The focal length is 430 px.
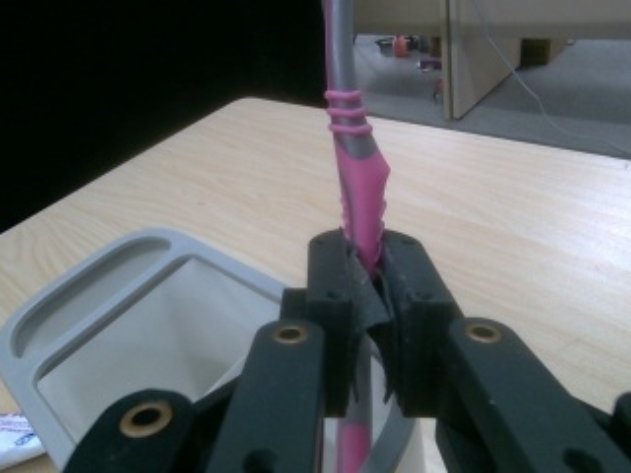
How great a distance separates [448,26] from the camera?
57.41 inches

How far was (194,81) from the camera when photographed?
90.4cm

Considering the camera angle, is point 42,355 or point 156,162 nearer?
point 42,355

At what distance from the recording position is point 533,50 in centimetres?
185.6

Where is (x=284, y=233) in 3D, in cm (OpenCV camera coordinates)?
(-2.5, -0.2, 35.4)

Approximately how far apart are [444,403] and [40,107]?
830mm

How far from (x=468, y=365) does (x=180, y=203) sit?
1.319ft

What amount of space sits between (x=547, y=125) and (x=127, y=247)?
166.7 cm

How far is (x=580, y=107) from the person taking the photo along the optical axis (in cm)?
155.8

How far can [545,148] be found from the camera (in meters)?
0.36

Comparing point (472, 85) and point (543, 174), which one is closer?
point (543, 174)

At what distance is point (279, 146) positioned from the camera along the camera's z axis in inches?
18.67

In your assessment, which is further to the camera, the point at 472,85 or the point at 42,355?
the point at 472,85

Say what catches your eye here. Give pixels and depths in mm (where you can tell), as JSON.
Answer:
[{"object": "toothbrush", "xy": [357, 192]}, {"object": "cup", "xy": [89, 322], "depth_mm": 153}]

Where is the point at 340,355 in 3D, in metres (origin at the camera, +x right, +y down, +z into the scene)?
(0.004, 0.021, 0.076)

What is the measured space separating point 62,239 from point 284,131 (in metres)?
0.26

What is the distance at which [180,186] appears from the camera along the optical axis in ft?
1.50

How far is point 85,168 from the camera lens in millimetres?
788
